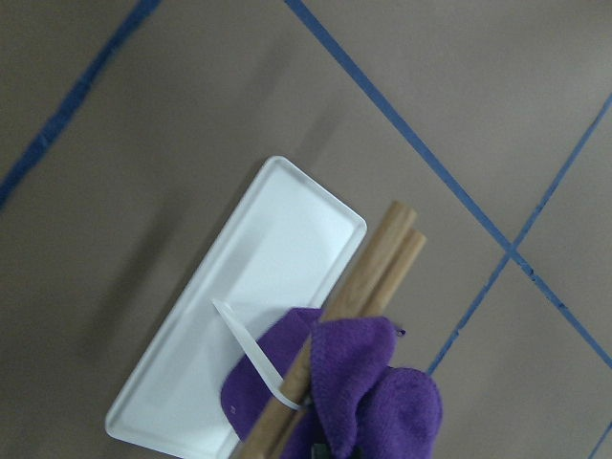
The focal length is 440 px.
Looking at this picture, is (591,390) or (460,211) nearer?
(460,211)

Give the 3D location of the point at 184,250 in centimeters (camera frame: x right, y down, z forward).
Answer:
(-9.1, 1.3, 33.0)

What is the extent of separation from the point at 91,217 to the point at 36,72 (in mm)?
94

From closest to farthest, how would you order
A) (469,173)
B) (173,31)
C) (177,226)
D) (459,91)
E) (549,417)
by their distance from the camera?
(173,31), (177,226), (459,91), (469,173), (549,417)

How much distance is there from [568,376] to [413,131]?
0.42 metres

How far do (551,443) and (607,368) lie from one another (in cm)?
13.4

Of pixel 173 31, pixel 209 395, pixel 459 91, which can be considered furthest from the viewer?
pixel 459 91

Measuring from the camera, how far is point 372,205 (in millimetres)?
393

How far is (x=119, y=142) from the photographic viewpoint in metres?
0.30

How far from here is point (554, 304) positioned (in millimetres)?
538

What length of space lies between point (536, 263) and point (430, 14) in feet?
0.99

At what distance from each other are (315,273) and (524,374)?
13.30 inches

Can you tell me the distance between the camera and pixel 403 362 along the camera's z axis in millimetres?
452

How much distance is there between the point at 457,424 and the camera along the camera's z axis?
20.13 inches

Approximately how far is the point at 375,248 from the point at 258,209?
13.3cm

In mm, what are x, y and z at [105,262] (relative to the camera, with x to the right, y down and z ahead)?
(-139, 21, 309)

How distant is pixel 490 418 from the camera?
53.6 cm

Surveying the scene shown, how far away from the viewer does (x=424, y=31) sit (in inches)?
14.72

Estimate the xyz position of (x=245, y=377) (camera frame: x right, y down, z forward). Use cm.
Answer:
(-4.9, 11.7, 35.7)

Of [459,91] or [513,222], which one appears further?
[513,222]

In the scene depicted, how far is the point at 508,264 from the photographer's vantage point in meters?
0.49

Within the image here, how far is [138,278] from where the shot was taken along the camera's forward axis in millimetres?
321

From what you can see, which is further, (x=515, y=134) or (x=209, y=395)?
(x=515, y=134)
